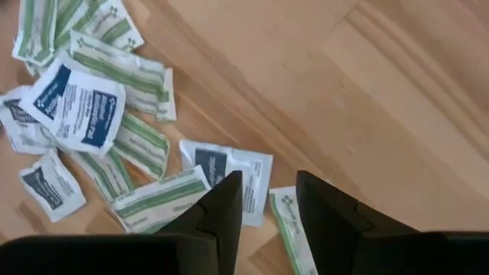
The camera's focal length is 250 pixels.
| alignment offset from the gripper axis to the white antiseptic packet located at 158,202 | 7 cm to the left, 4 cm down |
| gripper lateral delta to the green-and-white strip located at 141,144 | 8 cm to the left |
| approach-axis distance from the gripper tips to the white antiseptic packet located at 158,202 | 4 cm |
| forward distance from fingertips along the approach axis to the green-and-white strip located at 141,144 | 5 cm |
